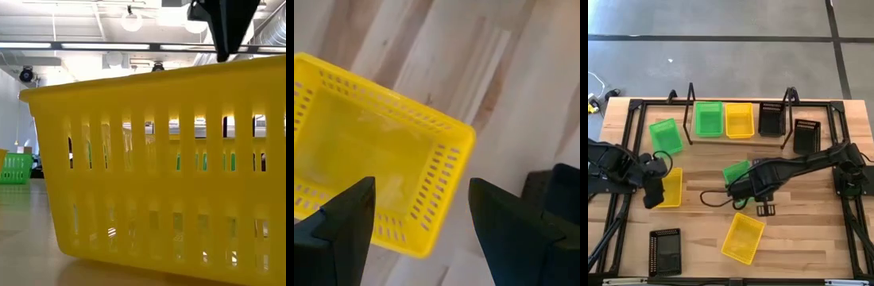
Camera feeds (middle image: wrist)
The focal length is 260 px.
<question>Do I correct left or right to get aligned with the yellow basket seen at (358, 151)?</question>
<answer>Relative to the gripper, the yellow basket seen at (358, 151) is on the left.</answer>
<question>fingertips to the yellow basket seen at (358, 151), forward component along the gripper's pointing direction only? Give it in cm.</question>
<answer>The approach depth from the fingertips to the yellow basket seen at (358, 151) is about 13.4 centimetres.</answer>
